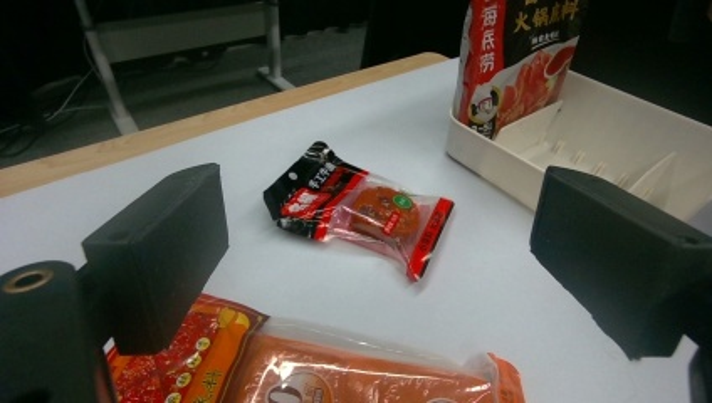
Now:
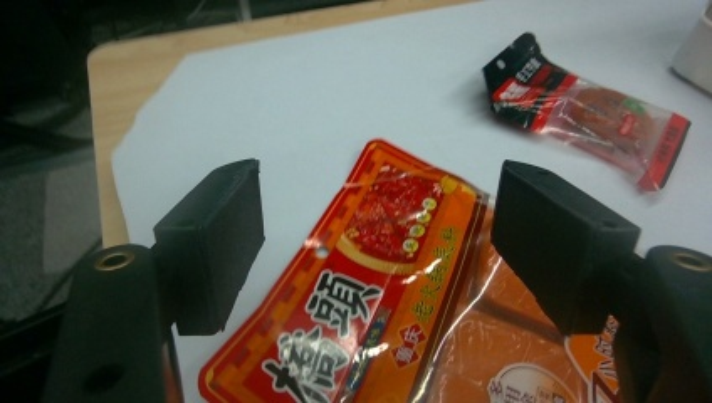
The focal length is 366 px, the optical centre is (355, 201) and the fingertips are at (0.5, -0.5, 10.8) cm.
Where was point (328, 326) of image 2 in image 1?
out of view
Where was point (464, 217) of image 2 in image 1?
[230, 355]
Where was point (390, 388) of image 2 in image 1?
out of view
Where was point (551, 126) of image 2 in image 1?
[332, 233]
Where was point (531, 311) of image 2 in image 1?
out of view
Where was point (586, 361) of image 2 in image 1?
out of view
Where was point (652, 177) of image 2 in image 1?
[412, 268]
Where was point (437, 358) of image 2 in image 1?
out of view
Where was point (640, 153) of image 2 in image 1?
[402, 249]
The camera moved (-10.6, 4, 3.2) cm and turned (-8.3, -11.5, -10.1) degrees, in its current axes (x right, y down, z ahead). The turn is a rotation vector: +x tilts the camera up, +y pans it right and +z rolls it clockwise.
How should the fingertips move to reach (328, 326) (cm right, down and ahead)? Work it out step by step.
In image 1: out of view, so can't triangulate
Estimated depth ≈ 17.5 cm
Right of the camera = (x - centre x) × depth / focal length = (328 - 355) × 17.5 / 366 = -1.3 cm
Down from the camera = (y - centre y) × depth / focal length = (326 - 201) × 17.5 / 366 = 6.0 cm
Offset = (right, down, depth) - fingertips = (-1.3, 6.0, 17.5) - (0.5, -0.5, 10.8) = (-1.8, 6.5, 6.7) cm
If I closed now, would that point be between the fingertips? no
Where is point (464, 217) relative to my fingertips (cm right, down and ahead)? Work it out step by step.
In image 1: (230, 355)
Lens distortion: small
With the camera's turn undone = (230, 355) rotated by (8.3, 11.5, 10.1) degrees = (293, 274)
Disparity in x = 293 - 464 = -171 px
Pixels from centre = 293 - 355 = -62 px
Depth = (focal length × move right - pixels from centre × move ahead) / disparity = (366 × (-10.6) - (-62) × 3.2) / (-171) = (-3879.6 - (-198.4)) / (-171) = -3681.2 / (-171) = 21.5 cm
Right of the camera = (x - centre x) × depth / focal length = (464 - 355) × 21.5 / 366 = 6.4 cm
Down from the camera = (y - centre y) × depth / focal length = (217 - 201) × 21.5 / 366 = 0.9 cm
Offset = (right, down, depth) - fingertips = (6.4, 0.9, 21.5) - (0.5, -0.5, 10.8) = (5.9, 1.4, 10.7) cm
If I closed now, would that point be between the fingertips? no
